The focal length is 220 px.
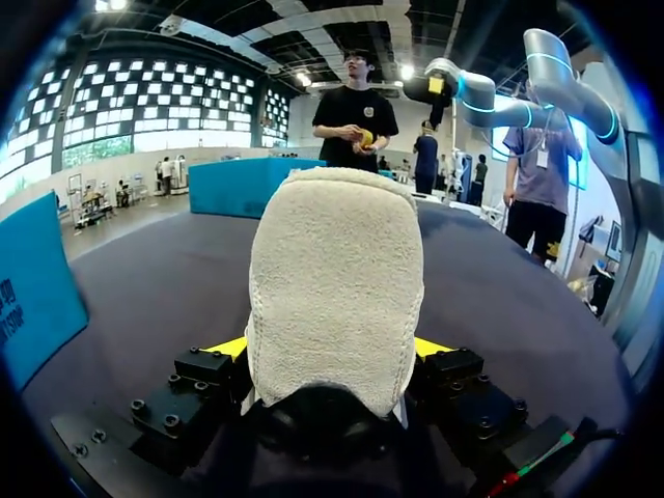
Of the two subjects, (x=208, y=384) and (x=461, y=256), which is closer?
(x=208, y=384)

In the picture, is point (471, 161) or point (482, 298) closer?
point (482, 298)

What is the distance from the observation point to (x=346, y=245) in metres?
0.06

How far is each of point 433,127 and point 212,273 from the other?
489mm

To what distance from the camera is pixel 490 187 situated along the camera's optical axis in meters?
3.42

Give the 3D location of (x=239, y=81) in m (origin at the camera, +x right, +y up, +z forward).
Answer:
(-3.004, 5.687, 5.086)

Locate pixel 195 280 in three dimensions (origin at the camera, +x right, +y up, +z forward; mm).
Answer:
(-156, -31, 219)

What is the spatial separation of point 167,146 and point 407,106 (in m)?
7.06

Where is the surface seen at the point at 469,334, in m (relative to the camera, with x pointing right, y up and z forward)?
(0.124, -0.072, 0.158)

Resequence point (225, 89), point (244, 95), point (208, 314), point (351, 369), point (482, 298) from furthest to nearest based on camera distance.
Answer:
1. point (244, 95)
2. point (225, 89)
3. point (482, 298)
4. point (208, 314)
5. point (351, 369)

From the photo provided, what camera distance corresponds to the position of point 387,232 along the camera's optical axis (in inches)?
2.41

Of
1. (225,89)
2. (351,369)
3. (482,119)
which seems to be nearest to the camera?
(351,369)

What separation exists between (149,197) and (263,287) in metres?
6.49

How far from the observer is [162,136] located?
3.91 m

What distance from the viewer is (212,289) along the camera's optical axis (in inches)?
8.14

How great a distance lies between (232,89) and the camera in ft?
16.62

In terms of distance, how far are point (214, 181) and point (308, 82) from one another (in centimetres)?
762.7

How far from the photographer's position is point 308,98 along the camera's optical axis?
5994 millimetres

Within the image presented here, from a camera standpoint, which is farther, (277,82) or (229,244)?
(277,82)

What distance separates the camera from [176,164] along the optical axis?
4359 millimetres

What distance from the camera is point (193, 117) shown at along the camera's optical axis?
4.46 meters

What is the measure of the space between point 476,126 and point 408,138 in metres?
6.26

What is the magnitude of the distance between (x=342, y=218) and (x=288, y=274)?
0.02 m
